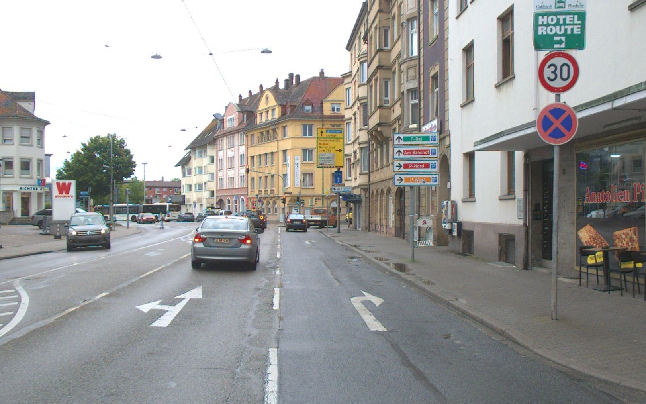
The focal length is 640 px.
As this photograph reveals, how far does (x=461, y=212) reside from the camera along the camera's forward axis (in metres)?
23.7

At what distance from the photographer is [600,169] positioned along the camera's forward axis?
14.1m

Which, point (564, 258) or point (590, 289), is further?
point (564, 258)

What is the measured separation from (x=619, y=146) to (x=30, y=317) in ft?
36.7

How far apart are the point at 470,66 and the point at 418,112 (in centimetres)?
726

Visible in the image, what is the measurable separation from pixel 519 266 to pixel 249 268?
7280 mm

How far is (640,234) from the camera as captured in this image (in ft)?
38.1

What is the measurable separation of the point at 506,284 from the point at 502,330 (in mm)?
4331

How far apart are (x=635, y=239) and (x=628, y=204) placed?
1.56m

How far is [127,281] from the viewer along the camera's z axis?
1369 cm

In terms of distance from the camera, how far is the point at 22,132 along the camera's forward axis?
234ft

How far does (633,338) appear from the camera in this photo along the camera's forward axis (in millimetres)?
7862

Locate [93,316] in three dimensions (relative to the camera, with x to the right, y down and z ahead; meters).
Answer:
(-3.26, 1.56, 9.22)

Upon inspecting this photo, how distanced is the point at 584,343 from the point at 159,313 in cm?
600

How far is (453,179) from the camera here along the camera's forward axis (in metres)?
24.7

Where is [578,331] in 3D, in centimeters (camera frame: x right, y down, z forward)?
(339, 163, 843)

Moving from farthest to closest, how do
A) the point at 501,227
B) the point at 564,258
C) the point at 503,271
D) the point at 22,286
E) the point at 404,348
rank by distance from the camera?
1. the point at 501,227
2. the point at 503,271
3. the point at 564,258
4. the point at 22,286
5. the point at 404,348

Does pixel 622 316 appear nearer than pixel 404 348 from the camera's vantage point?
No

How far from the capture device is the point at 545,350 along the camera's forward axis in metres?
7.76

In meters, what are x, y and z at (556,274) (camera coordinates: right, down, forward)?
(5.31, 1.57, 14.43)

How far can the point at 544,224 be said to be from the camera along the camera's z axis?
16.6 m

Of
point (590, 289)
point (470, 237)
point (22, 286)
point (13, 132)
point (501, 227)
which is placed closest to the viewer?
point (590, 289)

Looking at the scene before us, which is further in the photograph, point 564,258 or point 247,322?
point 564,258
